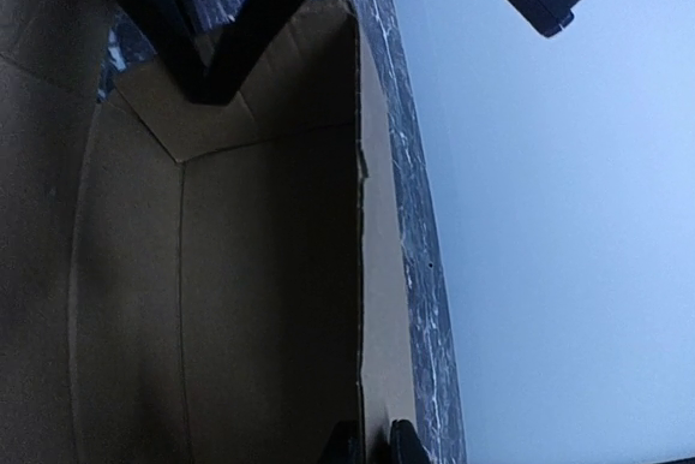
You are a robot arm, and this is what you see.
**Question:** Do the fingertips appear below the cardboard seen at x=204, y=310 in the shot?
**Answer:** Yes.

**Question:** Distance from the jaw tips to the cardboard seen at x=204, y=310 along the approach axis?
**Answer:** Around 6.1 cm forward.

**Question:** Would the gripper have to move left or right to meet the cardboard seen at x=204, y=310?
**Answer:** Looks like left.

